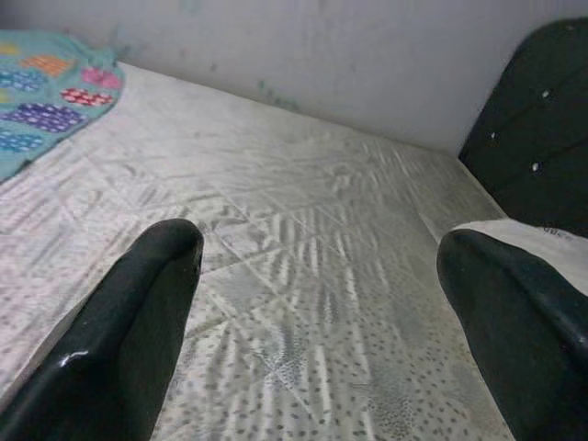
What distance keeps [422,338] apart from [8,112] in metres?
0.994

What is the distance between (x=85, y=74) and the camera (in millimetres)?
1120

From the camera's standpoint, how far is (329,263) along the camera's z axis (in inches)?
28.49

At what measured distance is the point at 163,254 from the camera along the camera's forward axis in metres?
0.079

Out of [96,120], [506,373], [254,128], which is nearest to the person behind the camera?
[506,373]

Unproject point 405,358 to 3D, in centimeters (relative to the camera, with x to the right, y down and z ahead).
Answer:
(16.7, 21.5, 58.0)

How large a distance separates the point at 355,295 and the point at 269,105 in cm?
99.6

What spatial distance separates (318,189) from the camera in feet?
3.151

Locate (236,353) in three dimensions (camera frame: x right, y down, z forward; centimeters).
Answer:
(-8.3, 17.9, 50.2)

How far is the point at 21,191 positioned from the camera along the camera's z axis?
0.645 m

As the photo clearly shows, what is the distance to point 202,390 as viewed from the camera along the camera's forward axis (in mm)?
447

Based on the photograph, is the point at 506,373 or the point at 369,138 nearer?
the point at 506,373

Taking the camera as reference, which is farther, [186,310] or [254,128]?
[254,128]

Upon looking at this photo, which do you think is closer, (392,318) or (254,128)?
(392,318)

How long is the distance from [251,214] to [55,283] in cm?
37.3

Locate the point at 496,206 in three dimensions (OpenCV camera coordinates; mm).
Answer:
(647, -46, 1214)

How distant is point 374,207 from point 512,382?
0.918 metres

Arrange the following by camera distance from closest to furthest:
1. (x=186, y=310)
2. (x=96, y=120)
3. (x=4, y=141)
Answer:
(x=186, y=310) → (x=4, y=141) → (x=96, y=120)

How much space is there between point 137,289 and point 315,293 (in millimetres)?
590

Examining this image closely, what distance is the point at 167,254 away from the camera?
8.0cm

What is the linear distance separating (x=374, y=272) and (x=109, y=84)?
975 mm

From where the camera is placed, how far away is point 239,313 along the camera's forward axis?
560 mm

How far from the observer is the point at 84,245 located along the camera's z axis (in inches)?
22.97
